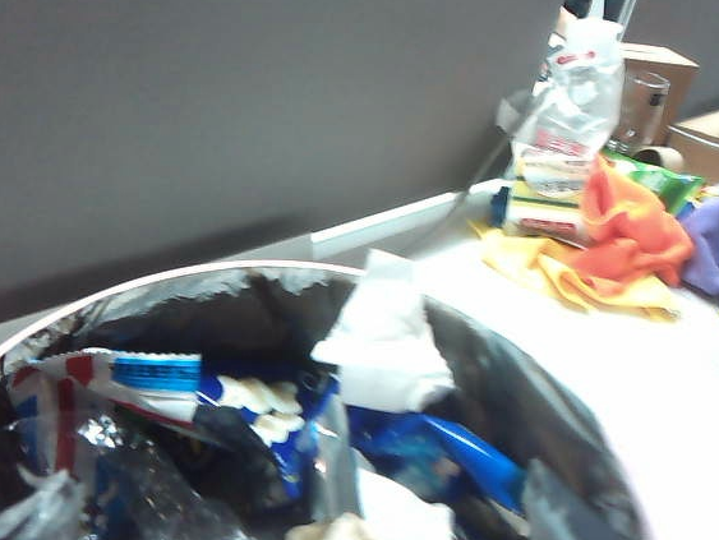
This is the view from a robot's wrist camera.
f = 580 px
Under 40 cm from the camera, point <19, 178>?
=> Nope
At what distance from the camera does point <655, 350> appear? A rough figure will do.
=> Measured from the camera, point <655, 350> is 68 cm away.
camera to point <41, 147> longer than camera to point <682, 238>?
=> Nope
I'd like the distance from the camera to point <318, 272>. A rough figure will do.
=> The camera sees point <318, 272> at a depth of 28 cm.
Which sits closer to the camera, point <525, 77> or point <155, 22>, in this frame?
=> Between point <525, 77> and point <155, 22>, the one that comes first in depth is point <155, 22>.
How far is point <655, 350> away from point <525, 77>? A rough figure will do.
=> The actual distance between point <655, 350> and point <525, 77> is close to 42 cm.
